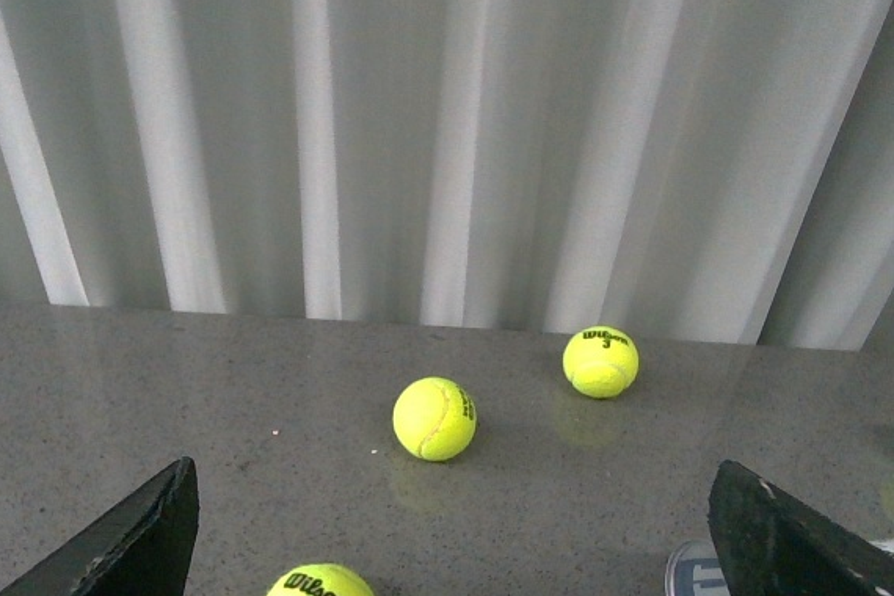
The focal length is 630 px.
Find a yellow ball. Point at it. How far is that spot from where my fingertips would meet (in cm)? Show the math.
Where the fingertips would meet: pixel (446, 486), depth ≈ 10.2 cm
Yellow ball: pixel (599, 356), depth ≈ 57.5 cm
Forward = object depth - fingertip depth = 57.5 - 10.2 = 47.3 cm
Right of the fingertips ≈ 18.3 cm
Down from the fingertips ≈ -1.9 cm
Total distance = √(forward² + right² + down²) = √(47.3² + 18.3² + (-1.9)²) = 50.8 cm
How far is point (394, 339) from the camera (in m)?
0.69
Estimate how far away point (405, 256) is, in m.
0.69
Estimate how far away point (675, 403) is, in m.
0.61
